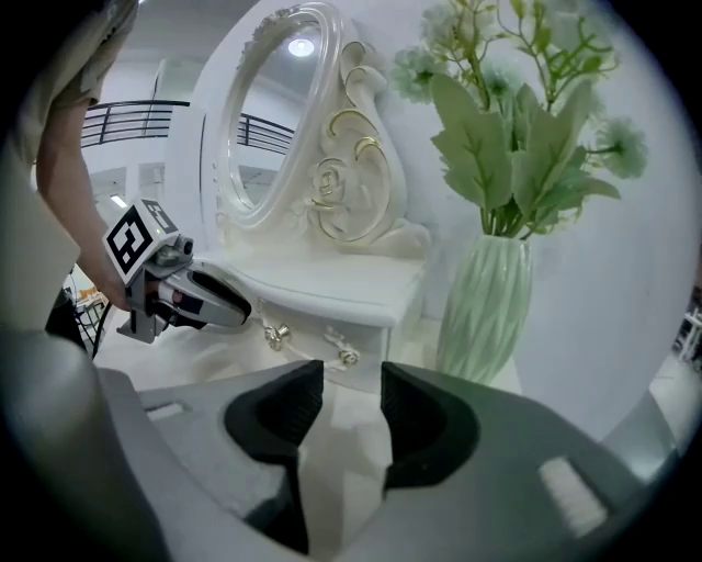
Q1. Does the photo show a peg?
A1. nope

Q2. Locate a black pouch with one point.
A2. I can't tell, because I don't see any black pouch.

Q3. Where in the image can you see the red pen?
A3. There isn't a red pen in this view.

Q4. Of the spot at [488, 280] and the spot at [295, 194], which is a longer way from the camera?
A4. That's the spot at [295, 194].

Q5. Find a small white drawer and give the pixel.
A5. [328, 328]

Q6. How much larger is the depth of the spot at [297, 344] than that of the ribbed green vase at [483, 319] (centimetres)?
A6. That's about 5.5 cm.

